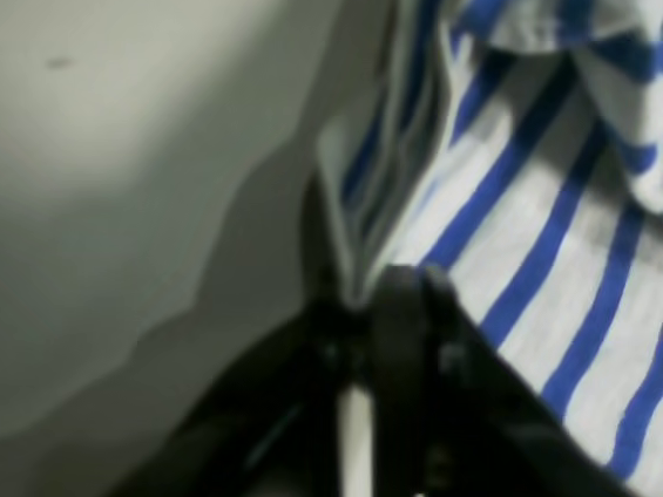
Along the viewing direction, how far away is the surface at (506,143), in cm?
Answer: About 13.1 cm from the camera.
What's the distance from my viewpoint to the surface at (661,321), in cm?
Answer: About 13.6 cm from the camera.
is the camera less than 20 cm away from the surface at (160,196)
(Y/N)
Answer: Y.
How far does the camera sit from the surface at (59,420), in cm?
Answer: It's about 10.9 cm away.
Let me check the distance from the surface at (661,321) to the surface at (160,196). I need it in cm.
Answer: Looks like 10.8 cm.
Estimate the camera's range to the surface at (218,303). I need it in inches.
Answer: The surface at (218,303) sits about 4.7 in away.
